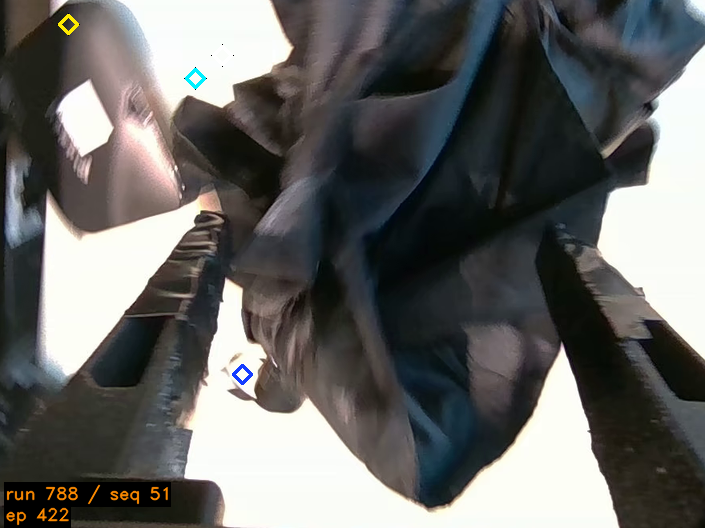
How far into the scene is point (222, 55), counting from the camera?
roughly 23.7cm

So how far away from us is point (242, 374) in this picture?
roughly 33.9cm

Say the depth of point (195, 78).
roughly 24.6cm

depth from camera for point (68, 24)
roughly 23.9cm

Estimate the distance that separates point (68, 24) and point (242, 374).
roughly 22.1cm

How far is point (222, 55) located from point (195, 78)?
roughly 1.9cm

